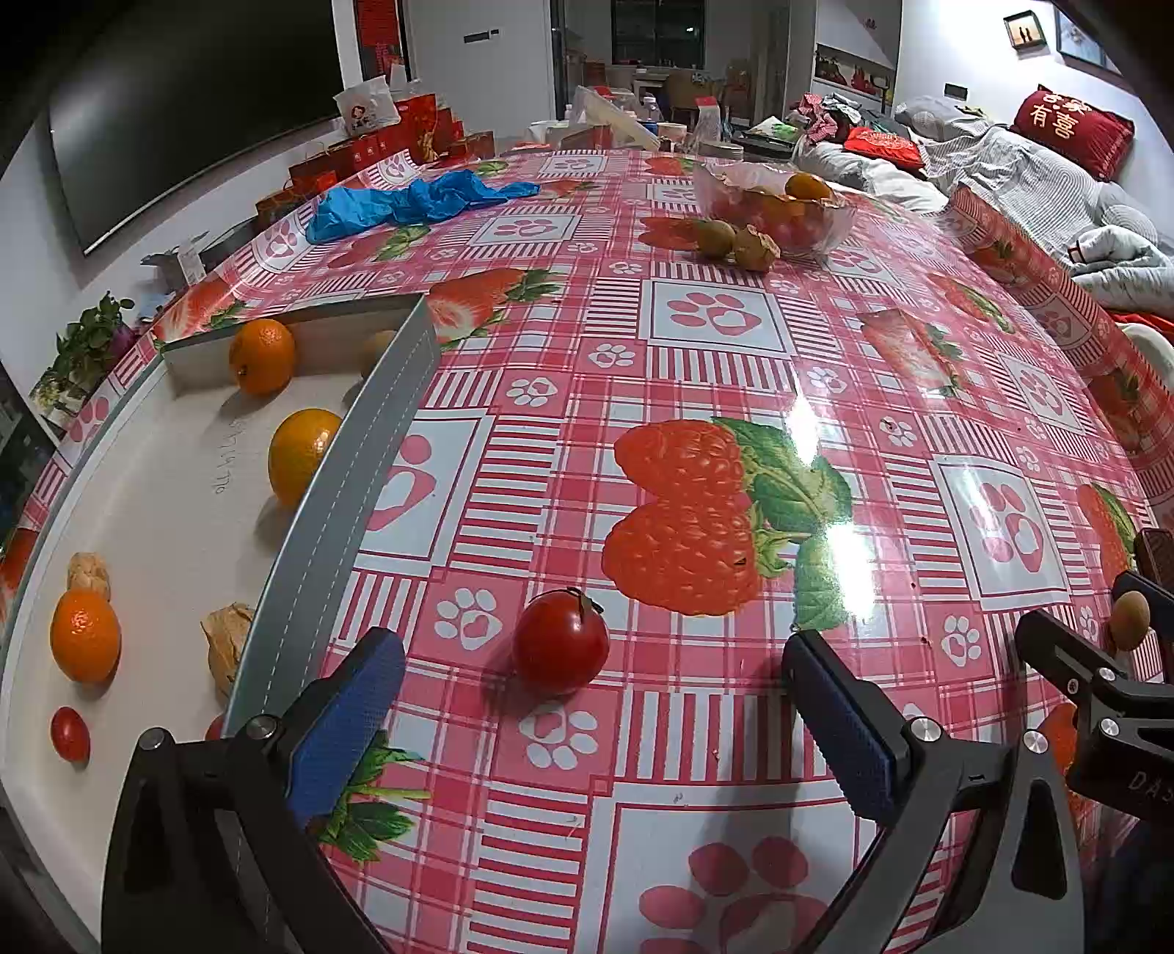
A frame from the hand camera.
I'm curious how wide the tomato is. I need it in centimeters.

2.3cm

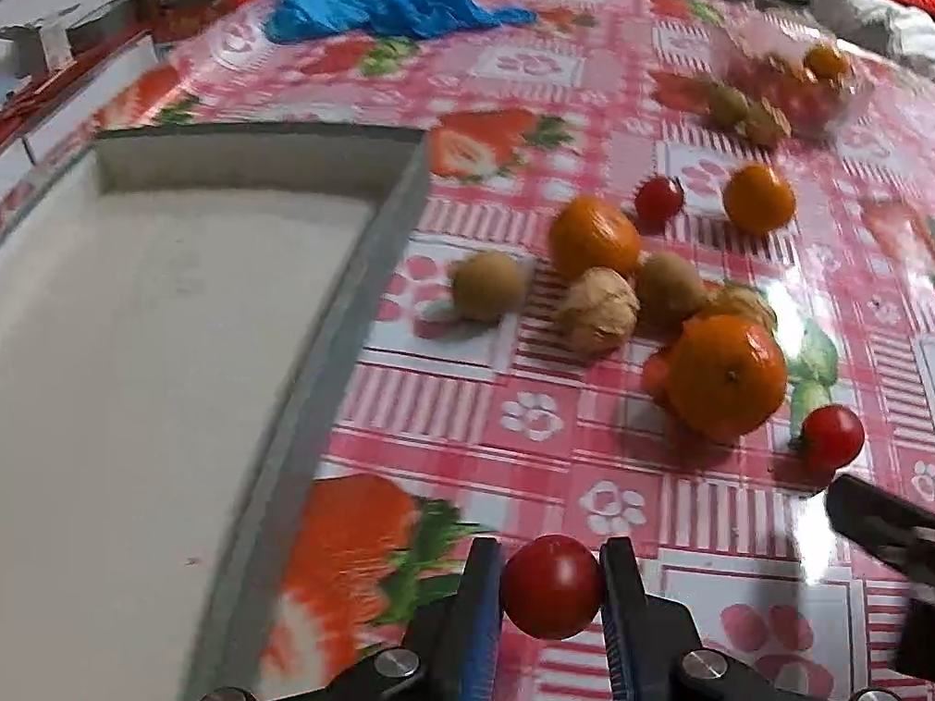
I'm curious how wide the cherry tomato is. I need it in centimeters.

2.2cm

